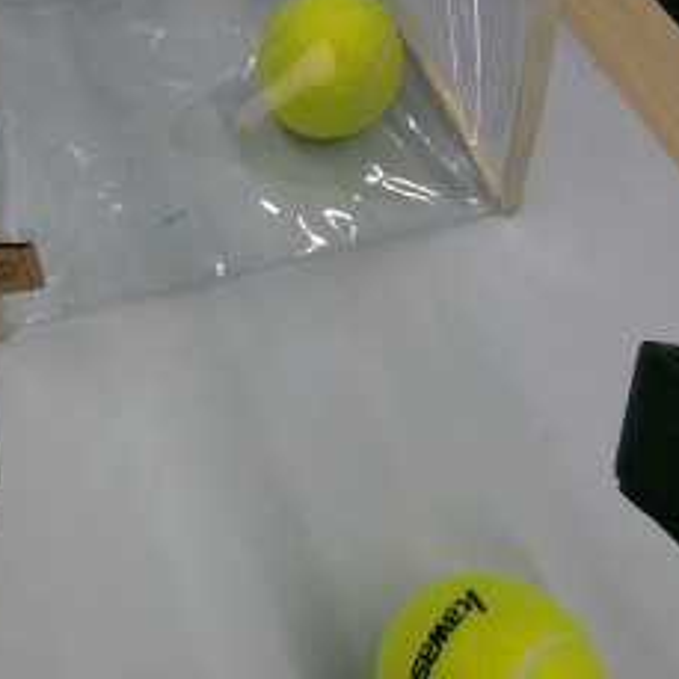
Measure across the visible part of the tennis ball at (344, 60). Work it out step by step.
Physical size ≈ 6.3 cm
Edge pixels: (259, 60), (401, 60)
Size in the image = 401 - 259 = 142 px
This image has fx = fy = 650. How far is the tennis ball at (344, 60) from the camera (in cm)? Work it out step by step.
Depth = focal length × physical size / size in the image = 650 × 6.3 / 142 = 28.8 cm
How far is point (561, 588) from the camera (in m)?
0.237
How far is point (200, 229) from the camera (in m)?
0.295
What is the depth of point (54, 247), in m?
0.286
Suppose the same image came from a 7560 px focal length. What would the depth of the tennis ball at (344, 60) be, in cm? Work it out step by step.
Depth = focal length × physical size / size in the image = 7560 × 6.3 / 142 = 335.4 cm
